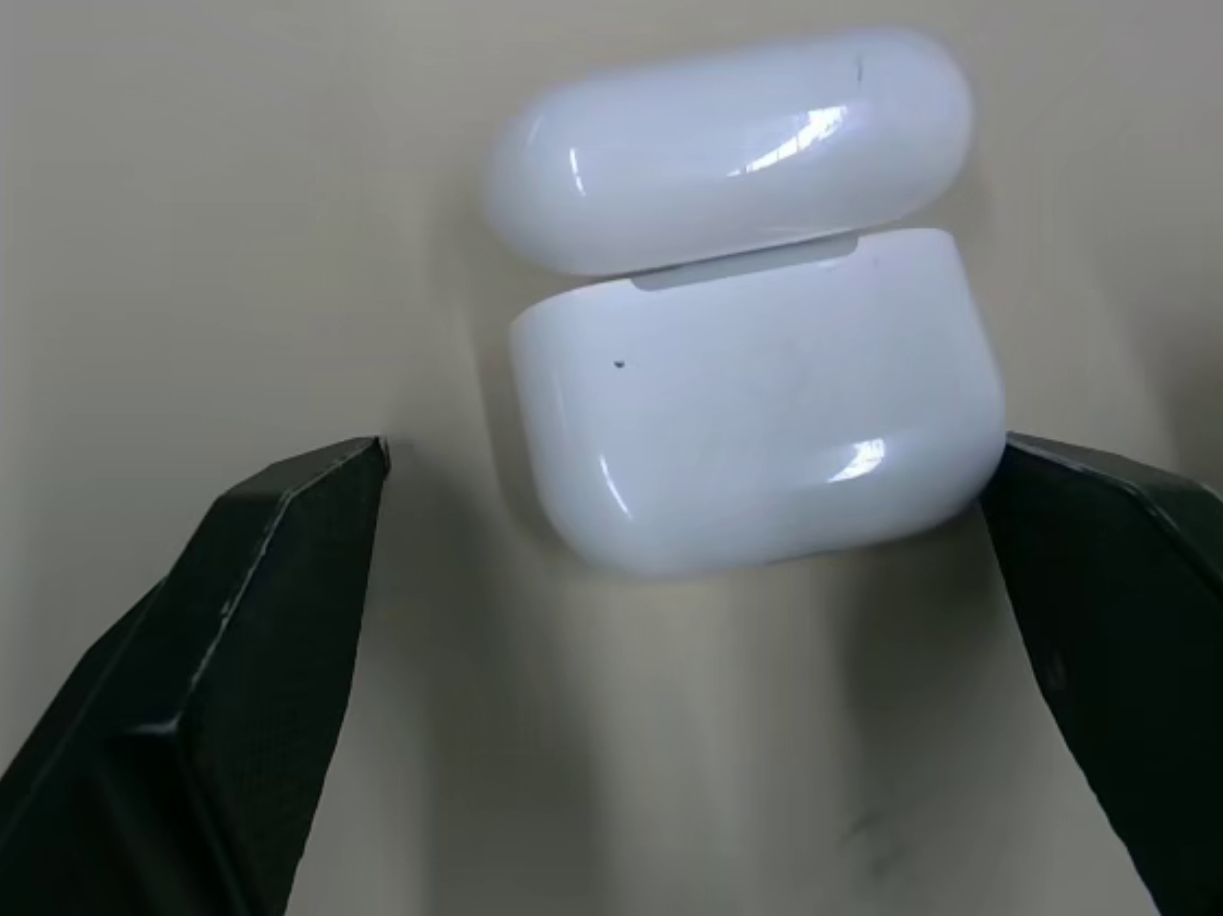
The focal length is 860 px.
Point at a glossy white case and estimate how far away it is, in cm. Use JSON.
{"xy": [784, 403], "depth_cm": 8.3}
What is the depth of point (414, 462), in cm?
10.1
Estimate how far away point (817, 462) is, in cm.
8.1
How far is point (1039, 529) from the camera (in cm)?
8.2
